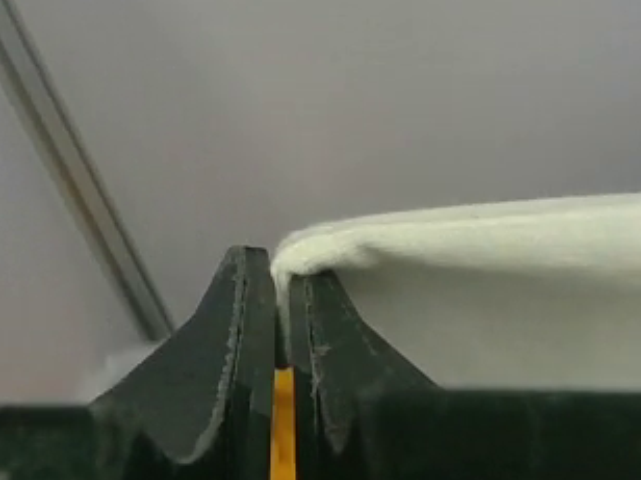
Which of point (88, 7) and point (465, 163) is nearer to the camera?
point (88, 7)

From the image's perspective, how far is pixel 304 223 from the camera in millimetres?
737

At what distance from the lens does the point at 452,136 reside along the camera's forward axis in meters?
0.66

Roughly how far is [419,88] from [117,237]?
30.9 centimetres

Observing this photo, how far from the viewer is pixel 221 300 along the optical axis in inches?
4.54

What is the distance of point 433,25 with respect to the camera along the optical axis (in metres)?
0.60

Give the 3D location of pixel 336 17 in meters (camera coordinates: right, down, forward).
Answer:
(0.011, -0.167, 0.601)

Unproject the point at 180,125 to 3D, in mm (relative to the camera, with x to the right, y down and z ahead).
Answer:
(-118, -96, 676)

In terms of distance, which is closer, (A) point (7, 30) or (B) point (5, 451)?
(B) point (5, 451)

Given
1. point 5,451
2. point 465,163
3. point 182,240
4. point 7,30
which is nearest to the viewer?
point 5,451

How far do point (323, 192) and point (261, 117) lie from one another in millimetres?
91

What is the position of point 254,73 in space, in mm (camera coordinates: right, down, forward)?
(-52, -132, 638)

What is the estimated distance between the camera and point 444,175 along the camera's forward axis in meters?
0.69

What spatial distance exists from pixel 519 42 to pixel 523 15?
2.2 cm

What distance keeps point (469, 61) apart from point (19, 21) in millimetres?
348

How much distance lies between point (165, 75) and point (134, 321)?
0.27m

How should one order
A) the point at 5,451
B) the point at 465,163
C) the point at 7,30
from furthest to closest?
the point at 465,163 > the point at 7,30 > the point at 5,451

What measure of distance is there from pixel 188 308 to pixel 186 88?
256 millimetres

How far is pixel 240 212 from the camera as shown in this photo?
735 mm

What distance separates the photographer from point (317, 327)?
0.10 metres

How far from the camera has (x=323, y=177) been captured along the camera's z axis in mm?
701

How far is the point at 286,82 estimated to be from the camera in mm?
641

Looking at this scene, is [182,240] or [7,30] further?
[182,240]
